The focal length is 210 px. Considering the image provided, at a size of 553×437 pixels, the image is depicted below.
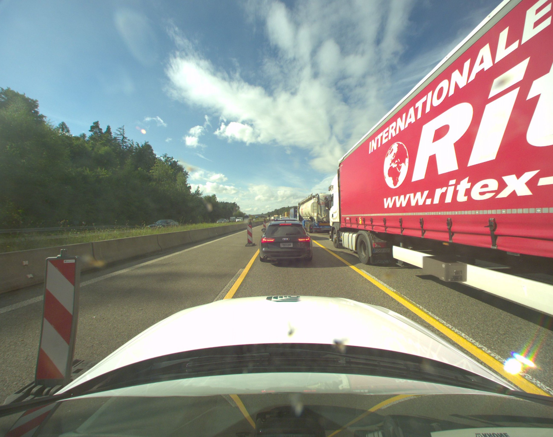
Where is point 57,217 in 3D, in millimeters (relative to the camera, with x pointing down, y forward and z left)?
(35, 25375, 27355)

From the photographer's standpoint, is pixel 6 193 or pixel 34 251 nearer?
pixel 34 251

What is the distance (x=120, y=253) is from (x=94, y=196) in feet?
117

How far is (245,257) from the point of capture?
8.08 m

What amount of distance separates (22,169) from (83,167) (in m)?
11.0

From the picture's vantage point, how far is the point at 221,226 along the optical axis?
21.2 m

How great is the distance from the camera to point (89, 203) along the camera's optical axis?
3175 cm

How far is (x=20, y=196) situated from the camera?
848 inches

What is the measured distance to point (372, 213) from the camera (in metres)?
5.91

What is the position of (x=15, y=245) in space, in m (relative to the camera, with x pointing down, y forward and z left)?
(0.76, 5.75, 7.35)

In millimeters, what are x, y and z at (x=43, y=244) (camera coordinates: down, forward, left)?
(767, 5914, 6770)

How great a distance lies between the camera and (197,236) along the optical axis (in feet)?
49.5

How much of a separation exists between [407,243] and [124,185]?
45.5 m

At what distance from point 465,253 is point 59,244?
10215 millimetres

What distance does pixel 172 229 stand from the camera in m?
12.7

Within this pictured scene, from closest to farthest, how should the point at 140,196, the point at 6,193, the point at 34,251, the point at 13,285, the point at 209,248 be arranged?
the point at 13,285
the point at 34,251
the point at 209,248
the point at 6,193
the point at 140,196

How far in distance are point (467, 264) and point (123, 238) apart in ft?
38.3

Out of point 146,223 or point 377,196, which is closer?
point 377,196

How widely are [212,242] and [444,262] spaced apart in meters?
12.1

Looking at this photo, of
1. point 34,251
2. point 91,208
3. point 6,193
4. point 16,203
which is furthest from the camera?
point 91,208

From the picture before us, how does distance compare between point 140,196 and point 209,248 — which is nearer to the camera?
point 209,248

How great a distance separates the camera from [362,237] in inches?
271

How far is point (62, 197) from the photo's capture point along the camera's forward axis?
80.5ft
